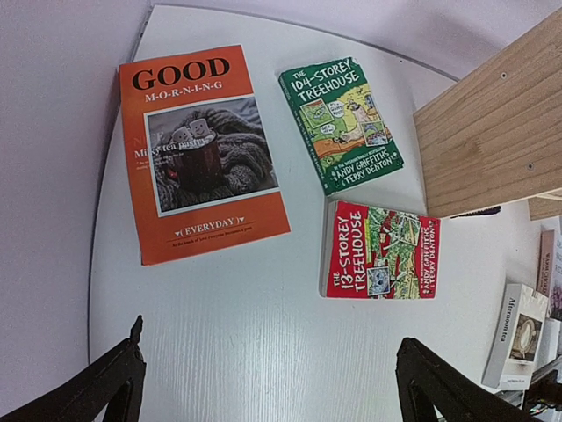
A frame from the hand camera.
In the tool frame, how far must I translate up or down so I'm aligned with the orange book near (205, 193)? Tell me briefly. It's 4.5 centimeters down.
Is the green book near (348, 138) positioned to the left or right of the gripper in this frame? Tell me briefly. For the green book near (348, 138), it's right.
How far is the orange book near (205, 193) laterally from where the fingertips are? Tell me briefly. Just about 7.8 centimeters left.
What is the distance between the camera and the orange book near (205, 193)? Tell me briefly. About 33.9 centimeters.
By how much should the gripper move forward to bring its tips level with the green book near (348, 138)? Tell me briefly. 35.9 centimeters or so.
